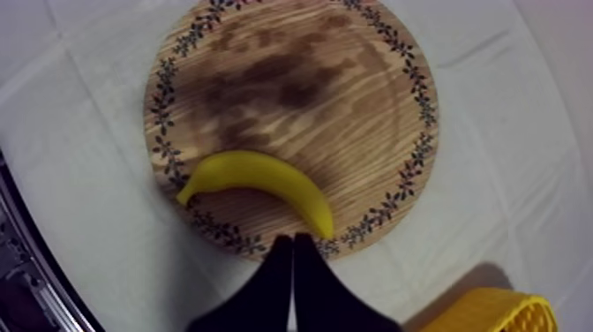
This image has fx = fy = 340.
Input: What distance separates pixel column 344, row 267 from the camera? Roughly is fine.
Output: 34 centimetres.
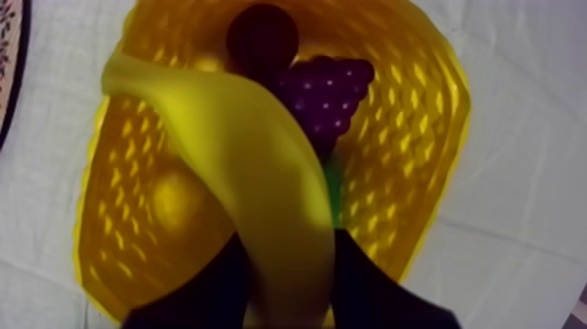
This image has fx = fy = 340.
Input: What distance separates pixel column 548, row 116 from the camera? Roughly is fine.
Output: 30 centimetres.
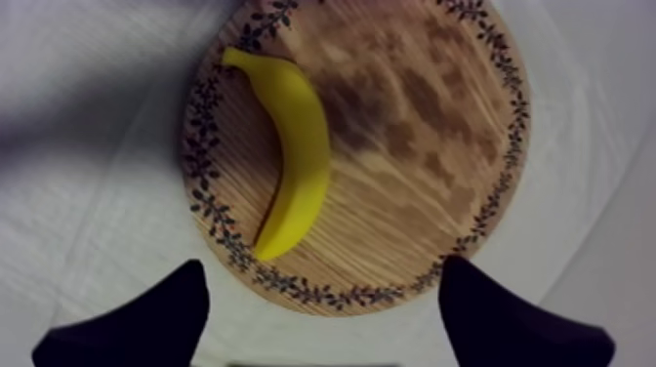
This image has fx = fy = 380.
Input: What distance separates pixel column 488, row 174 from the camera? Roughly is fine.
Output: 33 centimetres.
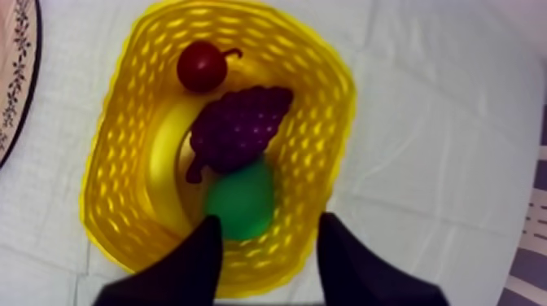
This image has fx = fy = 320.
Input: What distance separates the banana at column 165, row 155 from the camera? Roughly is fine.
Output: 28 centimetres.
